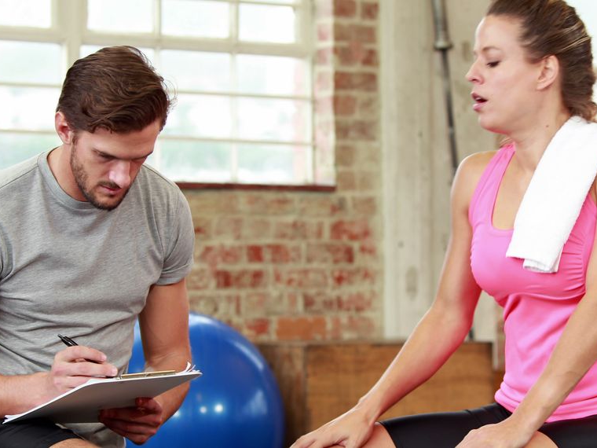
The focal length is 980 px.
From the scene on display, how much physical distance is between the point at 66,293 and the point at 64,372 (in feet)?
0.85

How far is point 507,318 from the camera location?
1.91 metres

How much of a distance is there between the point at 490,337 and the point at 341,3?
162 centimetres

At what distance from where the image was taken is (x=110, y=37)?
406cm

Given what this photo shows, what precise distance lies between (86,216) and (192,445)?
141cm

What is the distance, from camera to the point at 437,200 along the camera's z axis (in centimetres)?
433

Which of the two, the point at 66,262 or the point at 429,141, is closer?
the point at 66,262

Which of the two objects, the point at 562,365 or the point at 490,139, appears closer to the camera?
the point at 562,365

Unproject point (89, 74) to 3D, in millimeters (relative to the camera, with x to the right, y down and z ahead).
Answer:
(-396, -283, 1852)

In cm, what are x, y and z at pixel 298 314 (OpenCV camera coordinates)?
(0, 39, 422)

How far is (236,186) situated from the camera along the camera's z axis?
411 centimetres

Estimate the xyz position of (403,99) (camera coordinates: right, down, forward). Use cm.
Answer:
(46, -55, 430)

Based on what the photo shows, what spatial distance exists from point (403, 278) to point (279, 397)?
40.9 inches

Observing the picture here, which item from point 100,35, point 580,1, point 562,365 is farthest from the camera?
point 580,1

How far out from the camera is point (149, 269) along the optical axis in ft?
6.75

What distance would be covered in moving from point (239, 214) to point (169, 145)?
0.42 meters

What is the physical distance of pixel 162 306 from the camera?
2138mm

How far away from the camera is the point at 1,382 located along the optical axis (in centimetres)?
178

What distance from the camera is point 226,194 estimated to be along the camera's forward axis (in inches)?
162

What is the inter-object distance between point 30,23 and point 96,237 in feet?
7.48

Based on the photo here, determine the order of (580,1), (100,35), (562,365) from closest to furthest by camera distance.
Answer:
1. (562,365)
2. (100,35)
3. (580,1)

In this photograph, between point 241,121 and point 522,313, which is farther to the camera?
point 241,121

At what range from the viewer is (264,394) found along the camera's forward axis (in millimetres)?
3397
